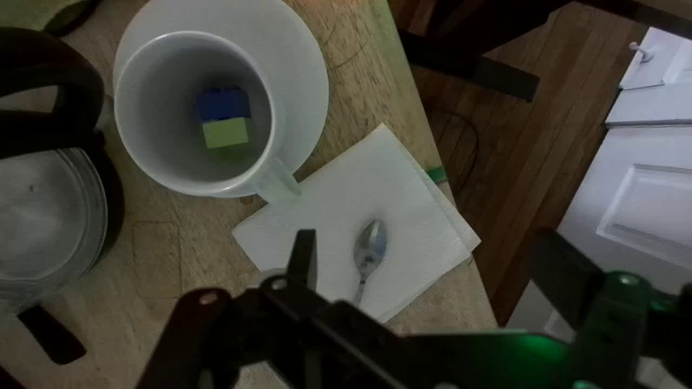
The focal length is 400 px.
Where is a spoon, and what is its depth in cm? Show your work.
Position in the image: (372, 246)
Opposite edges: (353, 254), (378, 265)
Apparent size = √((378 − 353)² + (265 − 254)²) = 27 px
True size ≈ 2.3 cm
Distance from the camera = focal length × true size / apparent size = 400 × 2.3 / 27 = 34.1 cm
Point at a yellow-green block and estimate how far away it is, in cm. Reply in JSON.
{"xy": [226, 132], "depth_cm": 29.8}
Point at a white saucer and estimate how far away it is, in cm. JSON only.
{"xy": [303, 81], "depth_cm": 32.5}
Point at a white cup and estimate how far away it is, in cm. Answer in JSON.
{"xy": [154, 127], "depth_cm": 25.8}
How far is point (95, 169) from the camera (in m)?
0.308
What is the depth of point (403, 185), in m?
0.351
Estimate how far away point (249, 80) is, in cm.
31.9
